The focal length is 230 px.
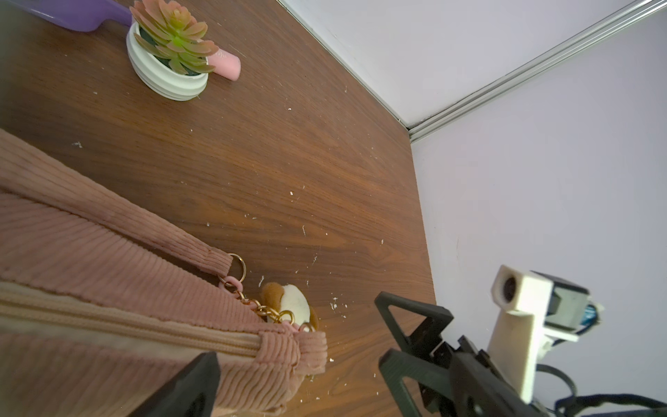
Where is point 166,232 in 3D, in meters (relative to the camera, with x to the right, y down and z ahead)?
(-0.144, 0.010, 0.202)

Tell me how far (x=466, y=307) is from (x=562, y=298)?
18.54 inches

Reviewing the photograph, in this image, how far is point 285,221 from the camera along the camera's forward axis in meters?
0.319

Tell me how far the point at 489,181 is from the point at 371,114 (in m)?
0.347

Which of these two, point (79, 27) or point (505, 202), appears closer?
point (79, 27)

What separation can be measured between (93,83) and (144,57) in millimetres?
46

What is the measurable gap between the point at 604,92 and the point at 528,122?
4.91 inches

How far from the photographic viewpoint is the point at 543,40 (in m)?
0.509

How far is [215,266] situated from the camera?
0.231 meters

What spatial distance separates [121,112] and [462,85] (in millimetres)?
711

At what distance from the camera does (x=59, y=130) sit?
177 millimetres

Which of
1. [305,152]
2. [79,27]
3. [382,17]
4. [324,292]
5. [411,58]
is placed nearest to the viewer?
[79,27]

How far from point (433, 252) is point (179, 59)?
66.1cm

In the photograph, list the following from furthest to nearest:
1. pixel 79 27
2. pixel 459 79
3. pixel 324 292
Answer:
pixel 459 79, pixel 324 292, pixel 79 27

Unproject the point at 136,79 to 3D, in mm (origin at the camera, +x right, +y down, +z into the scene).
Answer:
(-187, -126, 223)

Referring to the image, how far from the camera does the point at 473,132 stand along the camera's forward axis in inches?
25.84

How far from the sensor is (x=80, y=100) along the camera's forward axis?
190mm

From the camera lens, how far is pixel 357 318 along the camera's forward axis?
1.257ft

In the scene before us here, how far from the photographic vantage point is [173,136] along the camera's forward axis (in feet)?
0.777

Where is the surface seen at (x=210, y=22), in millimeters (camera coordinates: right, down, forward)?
(-159, -240, 303)

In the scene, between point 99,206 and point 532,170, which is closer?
point 99,206

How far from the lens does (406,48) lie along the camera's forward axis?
521 mm
